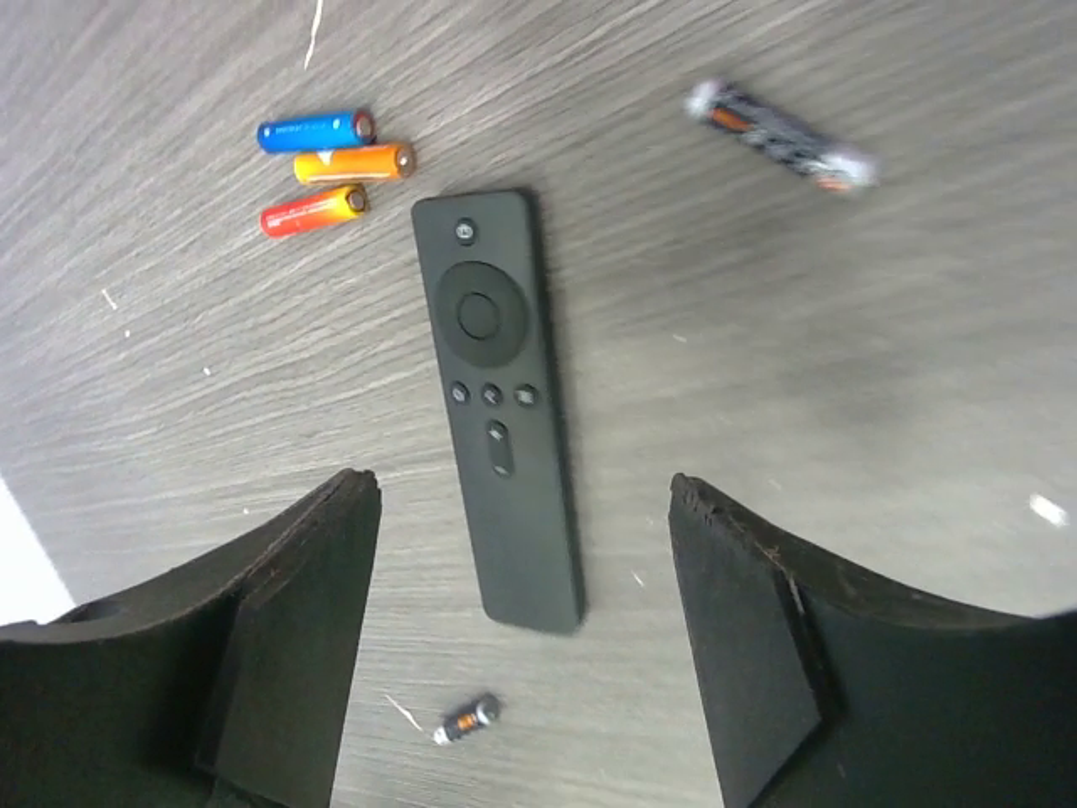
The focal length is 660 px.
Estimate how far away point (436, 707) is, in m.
0.306
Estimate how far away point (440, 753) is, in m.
0.320
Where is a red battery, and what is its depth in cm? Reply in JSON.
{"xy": [334, 206], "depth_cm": 21.1}
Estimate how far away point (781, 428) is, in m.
0.177
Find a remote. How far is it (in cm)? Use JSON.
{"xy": [477, 239], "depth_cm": 19.3}
